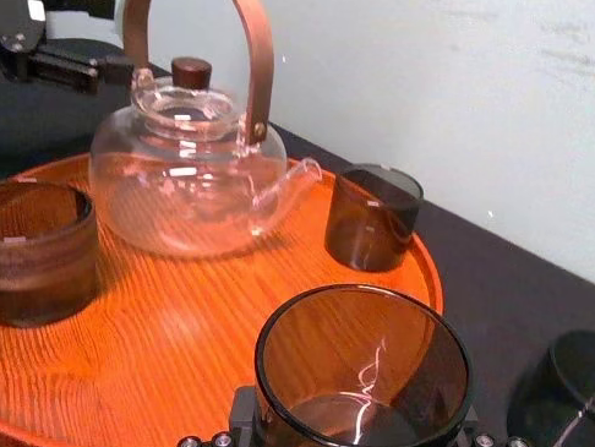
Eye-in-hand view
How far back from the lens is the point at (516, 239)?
44.4 centimetres
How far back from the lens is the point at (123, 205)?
31.3 centimetres
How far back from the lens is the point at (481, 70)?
42.8 centimetres
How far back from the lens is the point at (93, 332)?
27.5 centimetres
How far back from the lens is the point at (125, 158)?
31.1 centimetres
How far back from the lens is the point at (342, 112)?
55.3 centimetres
